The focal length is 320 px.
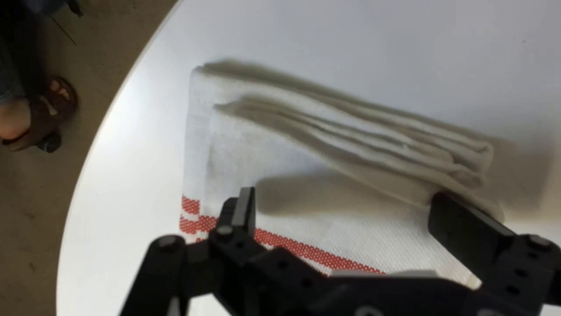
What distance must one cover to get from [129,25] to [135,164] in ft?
3.188

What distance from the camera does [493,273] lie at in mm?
88

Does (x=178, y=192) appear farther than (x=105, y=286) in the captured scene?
No

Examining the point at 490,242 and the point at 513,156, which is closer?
the point at 490,242

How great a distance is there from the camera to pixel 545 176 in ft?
0.487

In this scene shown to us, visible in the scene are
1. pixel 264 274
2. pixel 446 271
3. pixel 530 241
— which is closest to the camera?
pixel 264 274

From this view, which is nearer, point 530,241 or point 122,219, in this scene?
point 530,241

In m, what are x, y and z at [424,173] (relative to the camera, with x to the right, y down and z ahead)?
(0.068, 0.007, 0.151)

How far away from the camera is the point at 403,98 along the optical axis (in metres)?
0.147

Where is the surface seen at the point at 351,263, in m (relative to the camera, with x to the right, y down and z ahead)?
(0.039, 0.057, 0.175)

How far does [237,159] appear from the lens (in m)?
0.166

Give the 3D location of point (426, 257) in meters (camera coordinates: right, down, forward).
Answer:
(0.075, 0.051, 0.164)

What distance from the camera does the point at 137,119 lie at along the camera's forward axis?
0.173 m

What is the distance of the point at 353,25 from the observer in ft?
0.457

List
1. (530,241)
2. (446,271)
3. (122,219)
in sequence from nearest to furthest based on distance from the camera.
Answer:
(530,241), (446,271), (122,219)

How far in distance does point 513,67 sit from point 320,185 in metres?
0.098

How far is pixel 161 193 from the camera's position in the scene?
0.621 feet

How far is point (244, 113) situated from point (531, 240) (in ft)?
0.411

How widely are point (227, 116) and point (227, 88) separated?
1.3 centimetres

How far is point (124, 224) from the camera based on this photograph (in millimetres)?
204

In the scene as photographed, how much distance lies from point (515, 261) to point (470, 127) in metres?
0.072

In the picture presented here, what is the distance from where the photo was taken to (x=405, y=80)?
0.472 feet

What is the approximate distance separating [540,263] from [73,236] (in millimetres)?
250
